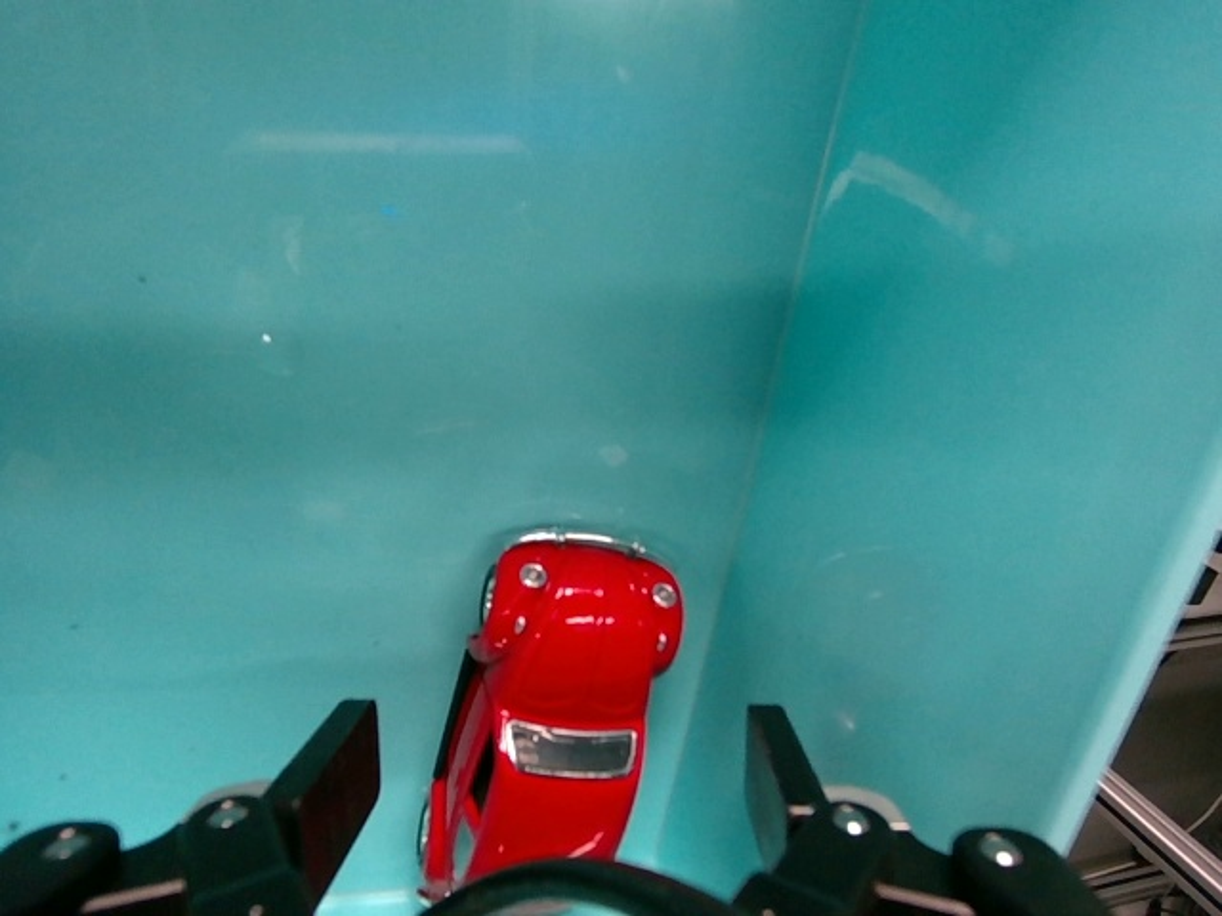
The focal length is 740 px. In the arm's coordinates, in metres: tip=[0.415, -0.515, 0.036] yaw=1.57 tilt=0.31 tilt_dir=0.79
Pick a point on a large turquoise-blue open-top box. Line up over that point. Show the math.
Large turquoise-blue open-top box: at (384, 287)
Where the gripper would land: (561, 708)
Offset right in the image: about -0.030 m
Offset up in the image: about 0.095 m
Image right, in the arm's axes = (cos(yaw), sin(yaw)) = (cos(1.57), sin(1.57)) = (0.001, 1.000)
Image up, in the arm's axes = (-sin(yaw), cos(yaw)) = (-1.000, 0.001)
Move = offset right * image right + offset up * image up = -0.030 * (0.001, 1.000) + 0.095 * (-1.000, 0.001) = (-0.095, -0.030) m
New position = tip + move = (0.415, -0.515) + (-0.095, -0.030) = (0.320, -0.545) m
Distance to move = sqrt((-0.095)^2 + (-0.030)^2) = 0.100 m
Already lined up (within 0.02 m)? 0.100 >= 0.02, so no
